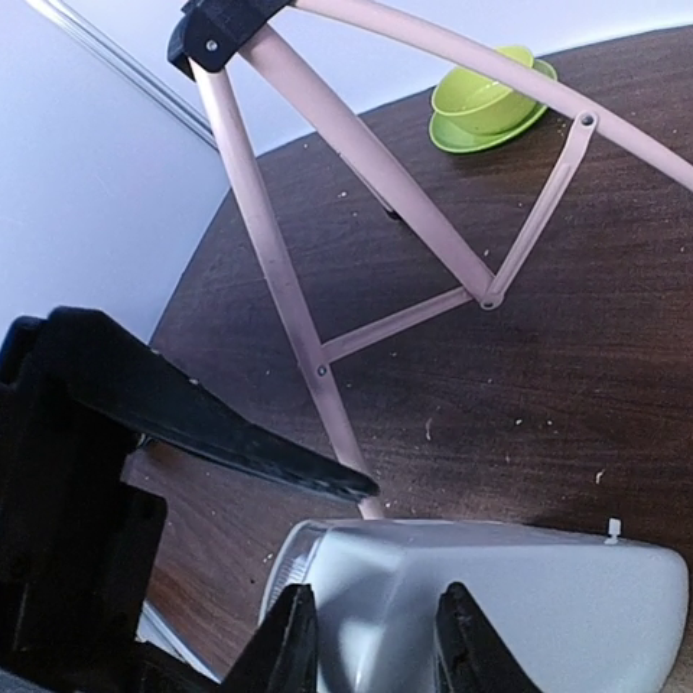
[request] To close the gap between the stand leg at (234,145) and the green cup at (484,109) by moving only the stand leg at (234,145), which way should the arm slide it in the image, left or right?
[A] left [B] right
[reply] B
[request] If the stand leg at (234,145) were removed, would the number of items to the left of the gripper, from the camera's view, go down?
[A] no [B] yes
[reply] B
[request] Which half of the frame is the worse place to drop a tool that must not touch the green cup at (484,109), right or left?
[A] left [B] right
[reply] B
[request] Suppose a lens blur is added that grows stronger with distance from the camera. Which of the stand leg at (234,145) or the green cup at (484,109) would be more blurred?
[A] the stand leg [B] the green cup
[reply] B
